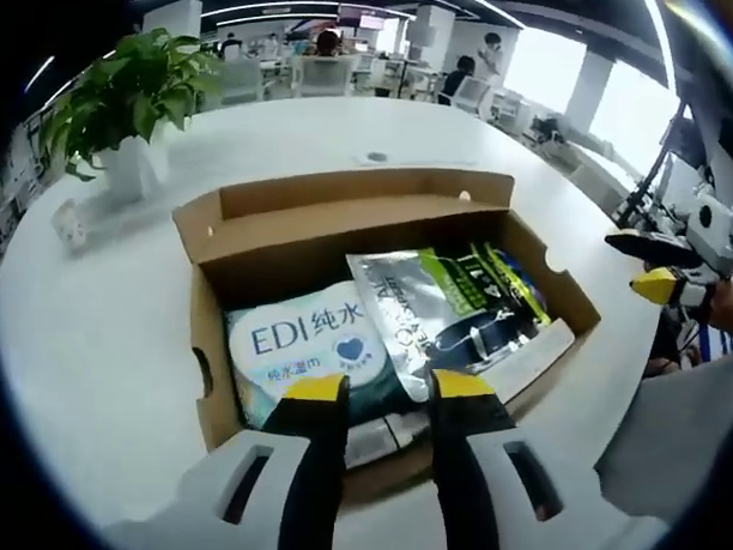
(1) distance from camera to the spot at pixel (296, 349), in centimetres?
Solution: approx. 14.7 cm
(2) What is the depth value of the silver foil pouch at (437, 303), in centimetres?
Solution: approx. 17.8 cm
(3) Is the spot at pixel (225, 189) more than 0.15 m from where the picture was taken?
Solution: yes
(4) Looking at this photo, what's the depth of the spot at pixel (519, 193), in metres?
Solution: approx. 0.454 m
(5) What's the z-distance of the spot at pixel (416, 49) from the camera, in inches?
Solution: approx. 102.0 in
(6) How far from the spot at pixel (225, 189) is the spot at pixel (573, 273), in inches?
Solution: approx. 20.5 in
